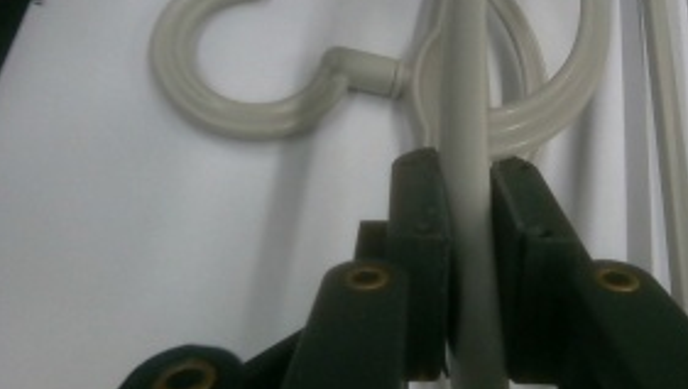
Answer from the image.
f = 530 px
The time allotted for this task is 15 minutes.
Compute the depth of the hook at [177, 55] in camera coordinates. I need it in inches.
7.1 inches
how far away is the spot at [28, 285] from the spot at [415, 236]
I need it in inches.
5.0 inches
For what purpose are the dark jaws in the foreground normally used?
Grasping and holding objects.
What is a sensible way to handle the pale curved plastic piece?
Grip it gently; avoid bending it.
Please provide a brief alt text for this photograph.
Dark gripper jaws near pale plastic parts.
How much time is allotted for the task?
The time allotted for the task is 15 minutes.
